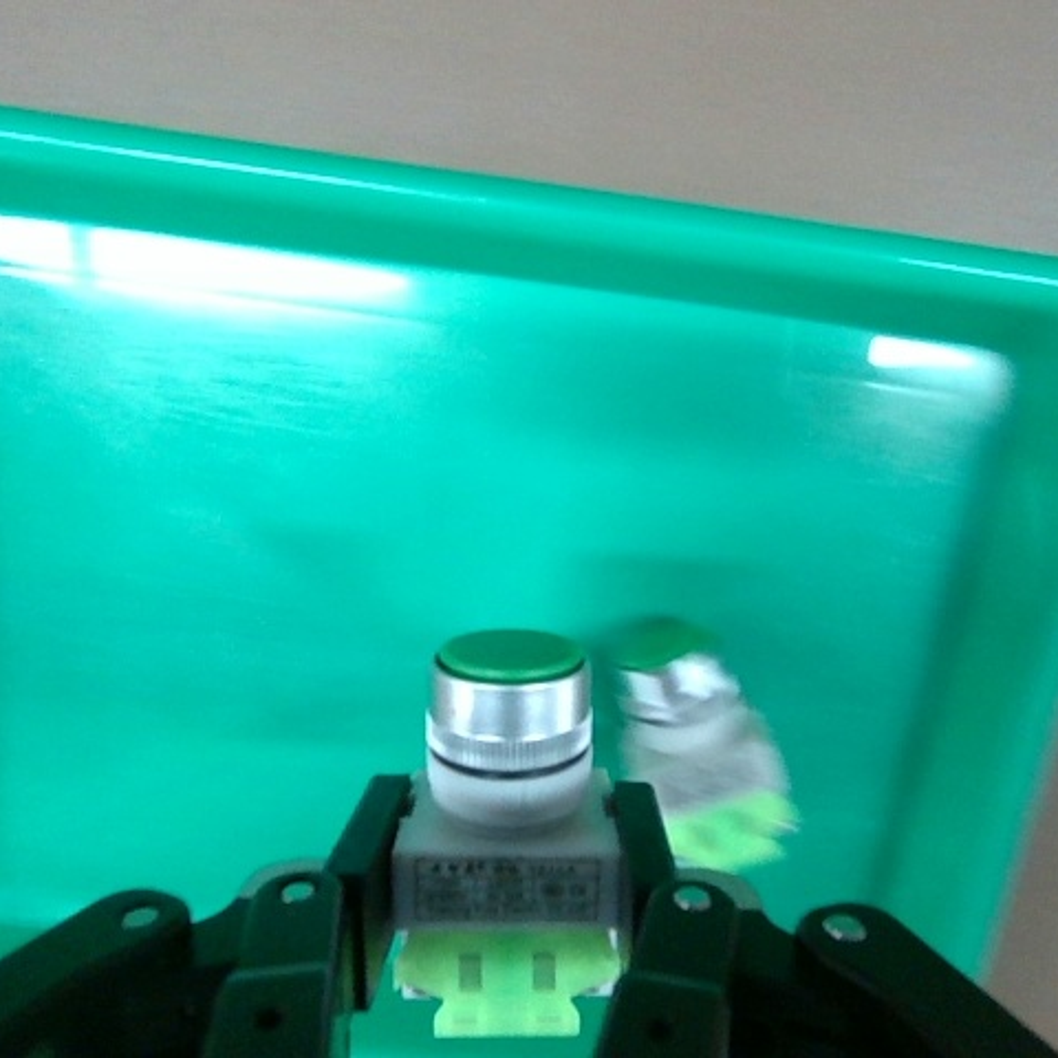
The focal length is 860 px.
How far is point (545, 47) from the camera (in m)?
0.205
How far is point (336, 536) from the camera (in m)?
0.233
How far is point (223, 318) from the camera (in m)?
0.218
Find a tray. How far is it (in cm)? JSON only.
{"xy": [184, 552], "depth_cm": 23.3}
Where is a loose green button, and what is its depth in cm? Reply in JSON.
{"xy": [702, 761], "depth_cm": 22.1}
